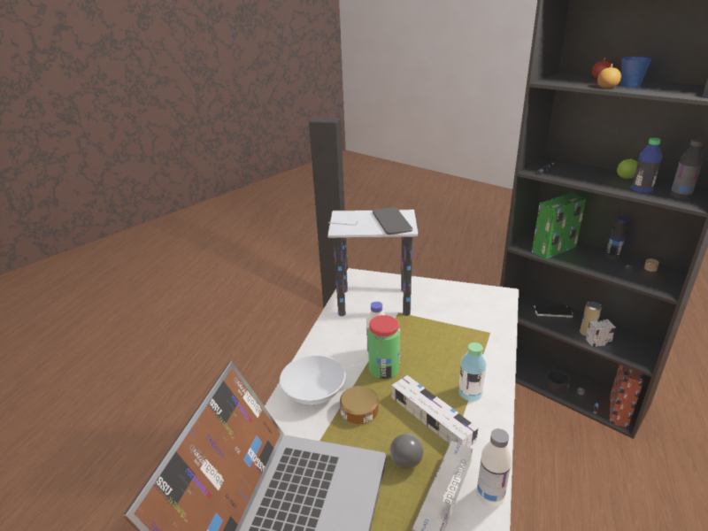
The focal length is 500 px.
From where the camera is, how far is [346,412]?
106.4cm

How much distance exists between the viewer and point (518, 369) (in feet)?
7.330

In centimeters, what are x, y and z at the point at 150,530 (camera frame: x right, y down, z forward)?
(-29.2, 38.1, 71.9)

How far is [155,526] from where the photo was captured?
2.384 feet

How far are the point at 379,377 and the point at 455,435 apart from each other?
0.815 feet

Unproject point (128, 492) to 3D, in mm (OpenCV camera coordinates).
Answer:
(-797, 803, 1771)

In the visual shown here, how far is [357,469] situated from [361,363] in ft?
1.052

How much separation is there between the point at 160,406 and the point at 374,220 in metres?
1.376

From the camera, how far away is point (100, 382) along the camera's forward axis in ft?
7.441

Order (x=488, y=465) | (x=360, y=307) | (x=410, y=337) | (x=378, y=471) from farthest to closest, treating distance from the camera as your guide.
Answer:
(x=360, y=307), (x=410, y=337), (x=378, y=471), (x=488, y=465)

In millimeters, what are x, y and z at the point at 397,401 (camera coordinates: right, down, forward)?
(98, 303, 1117)

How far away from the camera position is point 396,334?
1136 mm

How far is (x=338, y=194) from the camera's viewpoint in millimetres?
2350

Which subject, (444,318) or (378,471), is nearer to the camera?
(378,471)

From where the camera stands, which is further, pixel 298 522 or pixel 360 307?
pixel 360 307

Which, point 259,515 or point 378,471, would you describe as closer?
point 259,515

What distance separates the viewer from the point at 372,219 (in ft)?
4.459

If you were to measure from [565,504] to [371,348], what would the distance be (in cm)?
104.2

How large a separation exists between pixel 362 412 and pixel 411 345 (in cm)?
29.0

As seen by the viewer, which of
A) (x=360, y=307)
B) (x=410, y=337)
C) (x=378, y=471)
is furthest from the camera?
(x=360, y=307)

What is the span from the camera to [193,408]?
6.927 feet

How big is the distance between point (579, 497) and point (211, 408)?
140.2 cm

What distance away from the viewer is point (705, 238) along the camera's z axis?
1514mm
